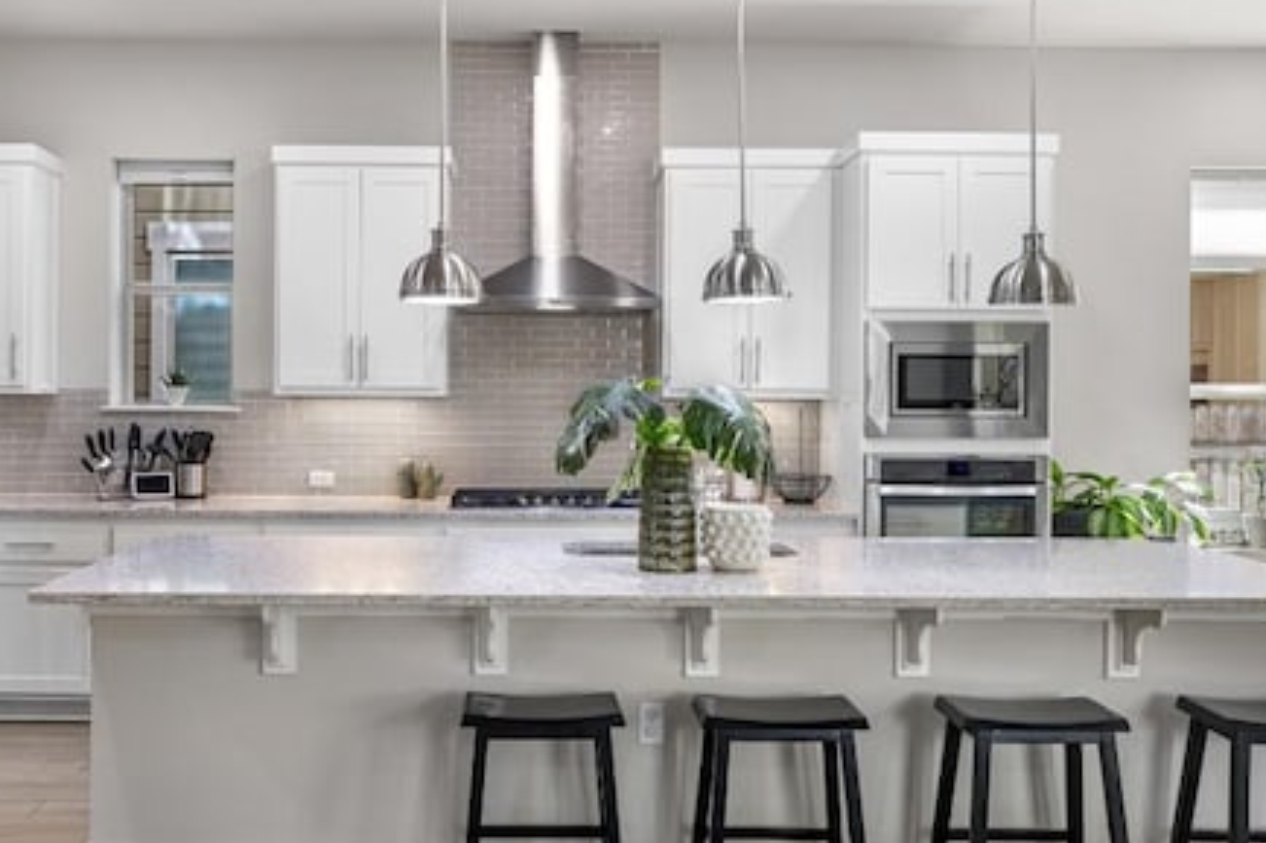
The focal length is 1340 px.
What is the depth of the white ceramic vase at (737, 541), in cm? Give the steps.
Opposite edges: (702, 536), (773, 536)
True size ~ 18.3 cm
Apparent size = 773 - 702 = 71 px
Distance from the camera = focal length * true size / apparent size = 1340 * 18.3 / 71 = 345.4 cm
